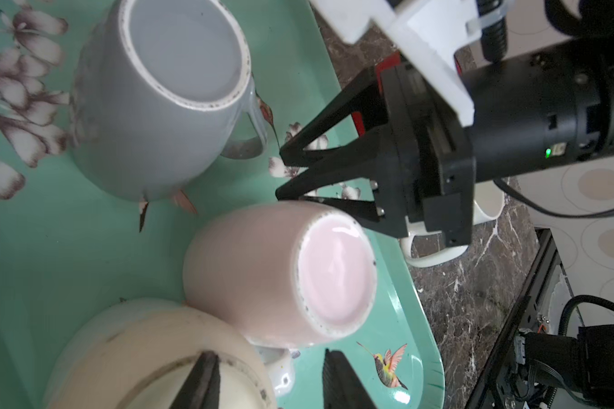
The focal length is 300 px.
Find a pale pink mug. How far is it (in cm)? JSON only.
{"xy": [280, 271], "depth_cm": 13.0}
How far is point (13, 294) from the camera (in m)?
0.152
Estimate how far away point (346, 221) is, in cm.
14.5
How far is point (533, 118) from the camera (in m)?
0.136
